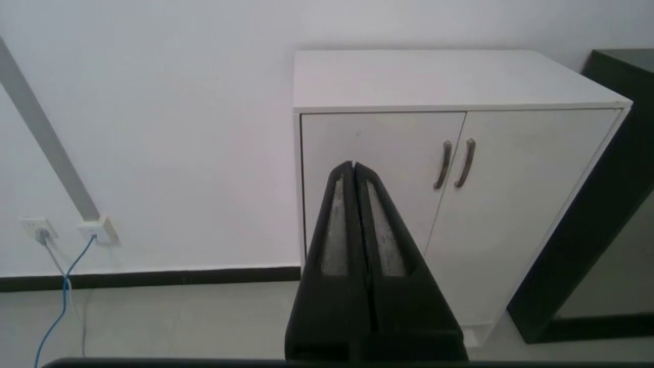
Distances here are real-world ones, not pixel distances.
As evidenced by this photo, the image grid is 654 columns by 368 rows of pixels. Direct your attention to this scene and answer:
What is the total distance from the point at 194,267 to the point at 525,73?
45.22 inches

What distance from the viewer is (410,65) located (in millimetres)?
679

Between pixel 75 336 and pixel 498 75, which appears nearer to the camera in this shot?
pixel 498 75

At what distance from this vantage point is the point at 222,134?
88.6 centimetres

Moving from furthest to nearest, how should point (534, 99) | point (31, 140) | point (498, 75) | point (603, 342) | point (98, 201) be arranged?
point (603, 342)
point (98, 201)
point (31, 140)
point (498, 75)
point (534, 99)

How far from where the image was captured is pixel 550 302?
97.1 cm

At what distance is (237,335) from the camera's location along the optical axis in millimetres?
1121

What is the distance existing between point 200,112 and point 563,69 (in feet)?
2.71

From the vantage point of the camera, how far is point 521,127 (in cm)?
57.9

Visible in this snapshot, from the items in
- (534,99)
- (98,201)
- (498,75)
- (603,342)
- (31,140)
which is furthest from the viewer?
(603,342)

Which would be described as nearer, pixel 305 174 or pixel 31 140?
pixel 305 174

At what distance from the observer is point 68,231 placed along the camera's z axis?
41.89 inches

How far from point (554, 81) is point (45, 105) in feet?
3.69

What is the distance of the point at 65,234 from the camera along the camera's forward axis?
1.07 m

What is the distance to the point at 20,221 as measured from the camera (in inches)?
40.39

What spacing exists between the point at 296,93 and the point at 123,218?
80.4 cm

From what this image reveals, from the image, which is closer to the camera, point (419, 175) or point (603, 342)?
point (419, 175)

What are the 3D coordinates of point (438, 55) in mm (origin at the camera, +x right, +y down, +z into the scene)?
(248, -292, 732)

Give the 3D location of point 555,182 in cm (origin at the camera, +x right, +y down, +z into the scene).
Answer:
(46.0, -1.3, 66.6)

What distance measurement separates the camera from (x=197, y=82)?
2.616 ft

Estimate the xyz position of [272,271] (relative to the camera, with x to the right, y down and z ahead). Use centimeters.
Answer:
(-19.5, 30.1, 122.9)

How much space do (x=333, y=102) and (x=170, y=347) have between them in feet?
3.31

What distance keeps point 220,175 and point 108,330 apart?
69.2 cm
